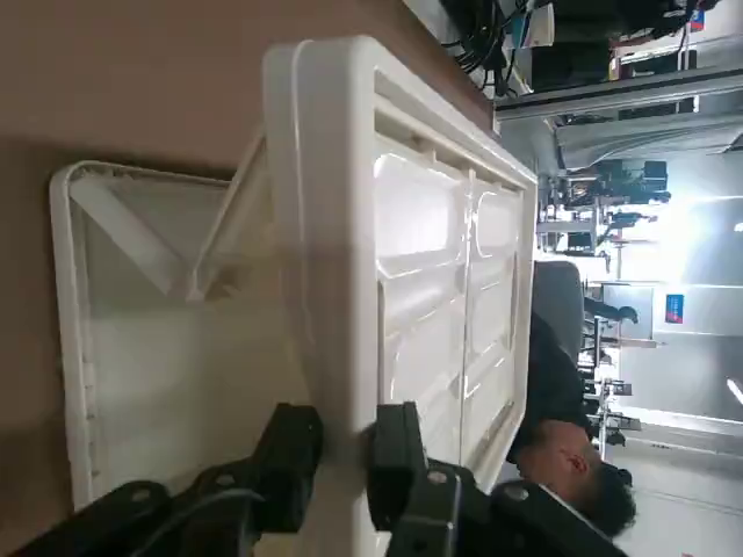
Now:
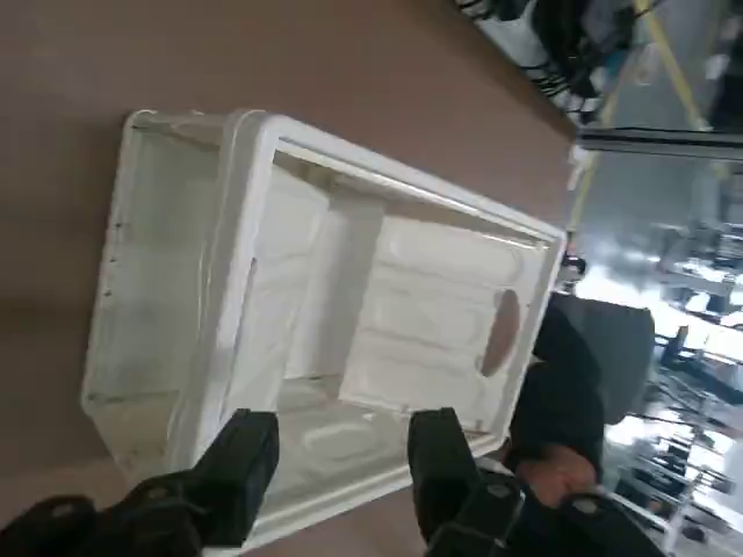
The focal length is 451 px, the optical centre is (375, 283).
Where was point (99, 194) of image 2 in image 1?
[30, 320]
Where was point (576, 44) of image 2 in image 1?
[490, 13]
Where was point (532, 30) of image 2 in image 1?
[441, 3]
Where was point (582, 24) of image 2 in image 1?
out of view
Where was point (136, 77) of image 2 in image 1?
[44, 111]
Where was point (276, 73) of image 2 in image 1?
[234, 80]
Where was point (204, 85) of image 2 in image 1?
[149, 110]
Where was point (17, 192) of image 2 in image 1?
out of view
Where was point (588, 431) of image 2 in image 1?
[567, 391]
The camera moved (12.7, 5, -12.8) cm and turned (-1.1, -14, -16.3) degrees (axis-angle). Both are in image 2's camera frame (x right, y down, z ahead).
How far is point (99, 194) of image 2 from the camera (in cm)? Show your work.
Same point in image 1: (30, 320)
Lens distortion: small
Without the rotation = (30, 320) rotated by (1.1, 14, 16.3) degrees = (182, 236)
Shift in x = 182 - 99 = 83 px
Pixels from centre = 182 - 375 = -193 px
Depth = (focal length * move right - pixels from centre * move ahead) / shift = (451 * 12.7 - (-193) * (-12.8)) / 83 = (5727.7 - 2470.4) / 83 = 3257.3 / 83 = 39.2 cm
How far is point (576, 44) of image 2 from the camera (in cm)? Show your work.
Same point in image 1: (490, 13)
Lens distortion: small
Without the rotation = (490, 13) rotated by (1.1, 14, 16.3) degrees = (705, 33)
Shift in x = 705 - 576 = 129 px
Pixels from centre = 705 - 375 = 330 px
Depth = (focal length * move right - pixels from centre * move ahead) / shift = (451 * 12.7 - 330 * (-12.8)) / 129 = (5727.7 - (-4224)) / 129 = 9951.7 / 129 = 77.1 cm
